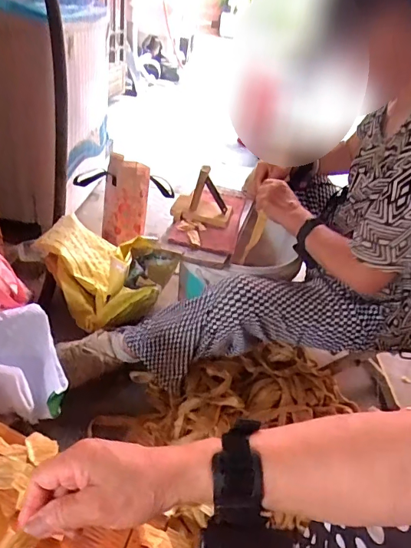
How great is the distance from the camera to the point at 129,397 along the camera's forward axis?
3.359ft

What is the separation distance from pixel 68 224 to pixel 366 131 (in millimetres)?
782

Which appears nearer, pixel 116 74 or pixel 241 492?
pixel 241 492

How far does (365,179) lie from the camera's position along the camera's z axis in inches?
34.21

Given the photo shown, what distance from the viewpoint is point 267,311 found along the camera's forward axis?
0.829 meters

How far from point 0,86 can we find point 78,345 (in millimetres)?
755

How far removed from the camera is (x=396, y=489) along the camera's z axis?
12.60 inches

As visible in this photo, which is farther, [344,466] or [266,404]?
[266,404]

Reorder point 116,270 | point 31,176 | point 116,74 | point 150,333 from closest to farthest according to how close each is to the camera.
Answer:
point 150,333
point 116,270
point 31,176
point 116,74

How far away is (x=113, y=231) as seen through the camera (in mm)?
1359

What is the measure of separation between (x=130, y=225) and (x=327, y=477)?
1117mm

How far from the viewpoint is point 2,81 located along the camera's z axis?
1178 millimetres

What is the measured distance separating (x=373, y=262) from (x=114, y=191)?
805 mm

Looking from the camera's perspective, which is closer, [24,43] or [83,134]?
[24,43]

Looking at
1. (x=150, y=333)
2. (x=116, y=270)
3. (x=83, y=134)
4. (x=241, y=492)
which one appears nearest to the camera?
(x=241, y=492)

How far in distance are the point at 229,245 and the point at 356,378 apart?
0.471 m

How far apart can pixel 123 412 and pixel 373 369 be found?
62.1cm

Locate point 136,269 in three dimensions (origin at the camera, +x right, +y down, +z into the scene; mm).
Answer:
(-170, -10, 1080)

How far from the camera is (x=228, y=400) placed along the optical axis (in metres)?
0.893

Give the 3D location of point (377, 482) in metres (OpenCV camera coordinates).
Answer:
(0.126, 0.152, 0.321)

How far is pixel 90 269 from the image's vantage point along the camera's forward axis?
116.3cm

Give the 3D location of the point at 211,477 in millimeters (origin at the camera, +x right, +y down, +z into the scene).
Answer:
(4, 152, 329)

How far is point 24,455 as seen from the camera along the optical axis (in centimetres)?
43.1
